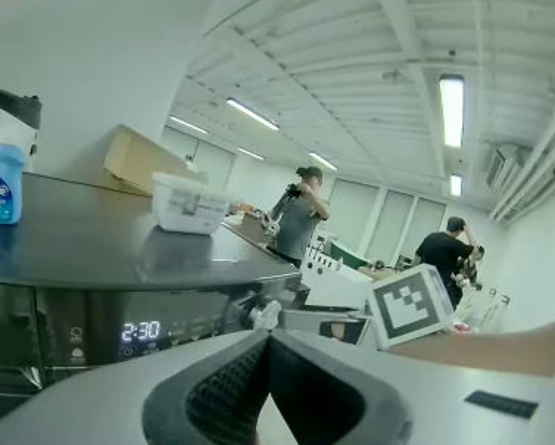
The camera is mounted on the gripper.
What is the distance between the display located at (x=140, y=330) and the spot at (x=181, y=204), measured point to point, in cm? 24 centimeters.
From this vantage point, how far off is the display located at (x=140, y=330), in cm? 19 centimeters.
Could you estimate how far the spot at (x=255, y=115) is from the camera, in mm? 3758 millimeters.
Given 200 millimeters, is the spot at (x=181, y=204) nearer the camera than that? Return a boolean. False
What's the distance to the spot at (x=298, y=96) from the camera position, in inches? 117 inches.
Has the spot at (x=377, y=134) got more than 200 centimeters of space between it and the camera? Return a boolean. True
